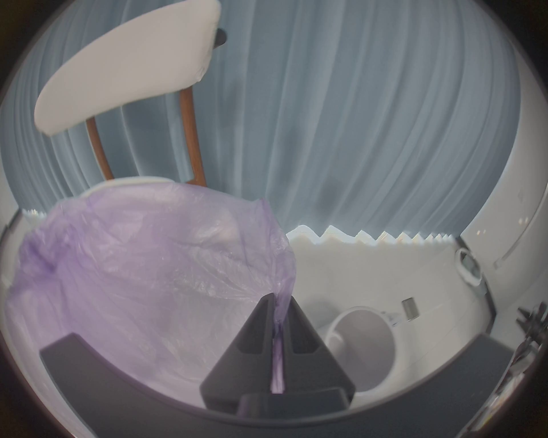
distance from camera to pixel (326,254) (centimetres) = 74.6
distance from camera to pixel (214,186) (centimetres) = 53.2
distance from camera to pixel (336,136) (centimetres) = 43.9
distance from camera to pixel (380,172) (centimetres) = 51.8
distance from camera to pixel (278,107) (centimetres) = 35.5
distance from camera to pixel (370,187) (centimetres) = 57.5
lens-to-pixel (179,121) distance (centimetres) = 33.2
